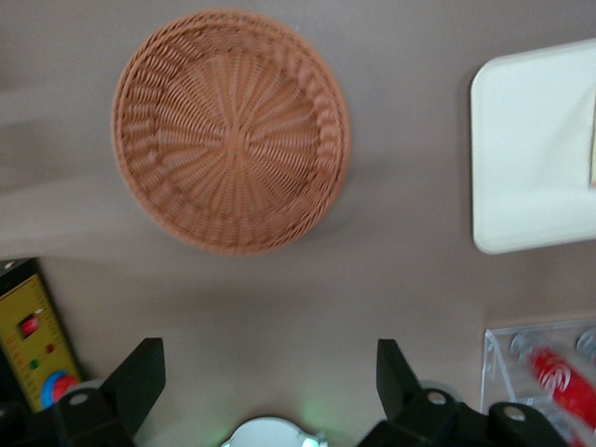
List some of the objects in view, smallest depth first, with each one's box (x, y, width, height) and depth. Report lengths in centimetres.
1. red bottle: [511, 333, 85, 97], 46.7 cm
2. white plastic tray: [471, 39, 125, 214], 47.2 cm
3. brown wicker basket: [113, 9, 238, 245], 47.7 cm
4. yellow black control box: [0, 259, 81, 154], 53.4 cm
5. clear plastic container: [481, 320, 115, 127], 58.9 cm

